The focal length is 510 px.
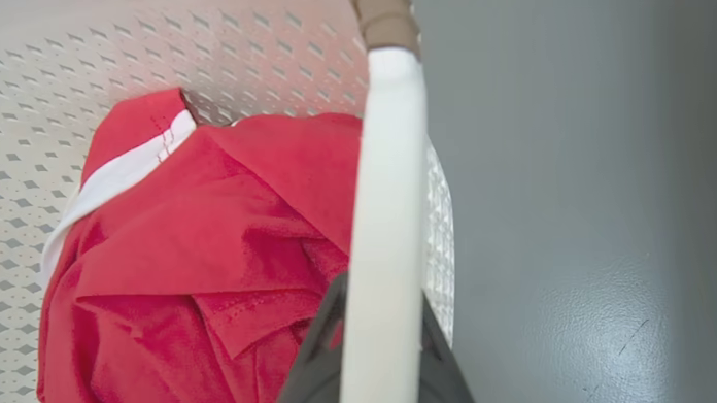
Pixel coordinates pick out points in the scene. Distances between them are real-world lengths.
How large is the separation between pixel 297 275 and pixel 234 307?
2.3cm

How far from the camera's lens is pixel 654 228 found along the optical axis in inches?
7.85

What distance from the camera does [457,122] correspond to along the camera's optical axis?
236 millimetres

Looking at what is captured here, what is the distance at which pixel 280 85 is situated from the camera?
19.4 centimetres

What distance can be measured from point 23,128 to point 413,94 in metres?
0.236

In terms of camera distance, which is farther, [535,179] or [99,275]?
[535,179]

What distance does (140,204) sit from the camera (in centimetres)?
19.6

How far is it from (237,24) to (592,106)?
14.8 centimetres

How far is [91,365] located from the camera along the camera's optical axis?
179 millimetres

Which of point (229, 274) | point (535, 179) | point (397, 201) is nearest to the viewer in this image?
point (397, 201)

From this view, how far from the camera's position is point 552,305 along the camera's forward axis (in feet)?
0.672

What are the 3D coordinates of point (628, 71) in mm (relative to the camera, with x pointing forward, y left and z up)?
(216, -114, 54)

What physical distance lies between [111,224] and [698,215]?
0.754 ft

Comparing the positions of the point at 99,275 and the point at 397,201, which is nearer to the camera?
the point at 397,201

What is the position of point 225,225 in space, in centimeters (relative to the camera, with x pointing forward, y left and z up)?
(17.0, 4.5, -0.8)

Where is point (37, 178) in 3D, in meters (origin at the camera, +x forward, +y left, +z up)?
(0.261, 0.167, 0.012)

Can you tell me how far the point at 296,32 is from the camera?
0.162 m

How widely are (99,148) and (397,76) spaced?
0.611 ft

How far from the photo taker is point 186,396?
6.48 inches

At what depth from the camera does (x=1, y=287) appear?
0.259 meters

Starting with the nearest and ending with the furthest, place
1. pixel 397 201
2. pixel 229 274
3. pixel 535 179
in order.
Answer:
1. pixel 397 201
2. pixel 229 274
3. pixel 535 179

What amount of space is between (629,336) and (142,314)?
18.3cm
